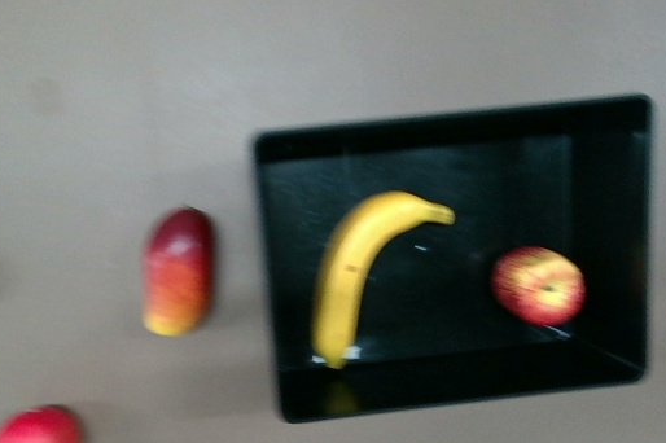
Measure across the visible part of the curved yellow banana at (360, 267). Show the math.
Physical size ≈ 15.9 cm
Opposite edges: (312, 331), (415, 197)
Size in the image = √((415 − 312)² + (331 − 197)²) = 169 px
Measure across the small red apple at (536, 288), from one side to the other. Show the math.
Physical size ≈ 6.8 cm
Opposite edges: (521, 319), (555, 252)
Size in the image = √((555 − 521)² + (319 − 252)²) = 75 px
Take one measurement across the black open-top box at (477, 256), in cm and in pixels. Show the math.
Physical size ≈ 32.9 cm
Opposite edges: (268, 278), (646, 240)
Size in the image = √((646 − 268)² + (278 − 240)²) = 380 px
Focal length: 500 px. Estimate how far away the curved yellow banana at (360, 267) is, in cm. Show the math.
Depth = focal length × physical size / size in the image = 500 × 15.9 / 169 = 47.0 cm
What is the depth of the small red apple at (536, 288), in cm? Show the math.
Depth = focal length × physical size / size in the image = 500 × 6.8 / 75 = 45.3 cm
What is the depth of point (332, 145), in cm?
45.9
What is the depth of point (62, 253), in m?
0.490
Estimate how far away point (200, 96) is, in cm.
47.1
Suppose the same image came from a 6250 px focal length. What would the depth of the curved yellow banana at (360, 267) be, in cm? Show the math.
Depth = focal length × physical size / size in the image = 6250 × 15.9 / 169 = 588.0 cm
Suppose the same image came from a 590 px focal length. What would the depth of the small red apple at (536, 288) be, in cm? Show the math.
Depth = focal length × physical size / size in the image = 590 × 6.8 / 75 = 53.5 cm
